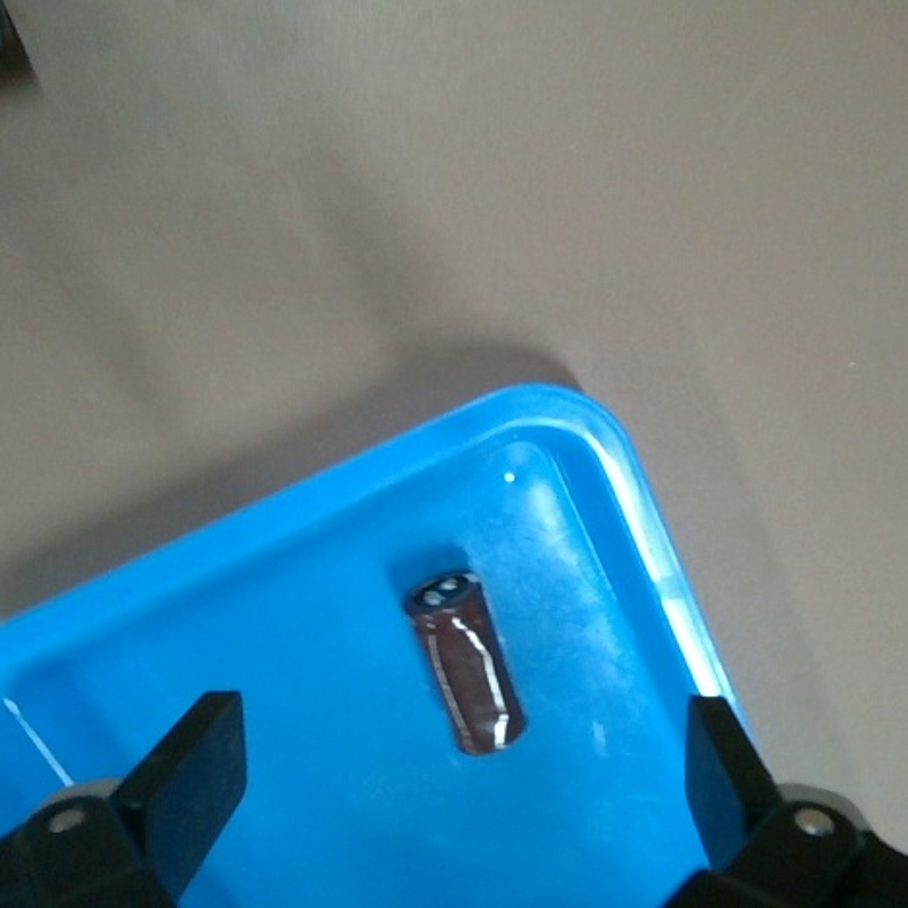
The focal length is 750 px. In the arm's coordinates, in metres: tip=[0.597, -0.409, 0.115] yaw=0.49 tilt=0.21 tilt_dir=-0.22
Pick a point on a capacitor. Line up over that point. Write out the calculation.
Capacitor: at (464, 658)
Where the gripper would land: (433, 549)
Offset right in the picture ≈ 0.008 m
Offset up in the picture ≈ -0.032 m
Picture right, in the arm's axes = (cos(yaw), sin(yaw)) = (cos(0.49), sin(0.49)) = (0.882, 0.471)
Picture up, in the arm's axes = (-sin(yaw), cos(yaw)) = (-0.471, 0.882)
Move = offset right × picture right + offset up × picture up = 0.008 × (0.882, 0.471) + (-0.032) × (-0.471, 0.882) = (0.022, -0.024) m
New position = tip + move = (0.597, -0.409) + (0.022, -0.024) = (0.619, -0.433) m
Distance to move = √(0.022² + (-0.024)²) = 0.033 m
Lined up before moving (within 0.02 m)? 0.033 ≥ 0.02, so no
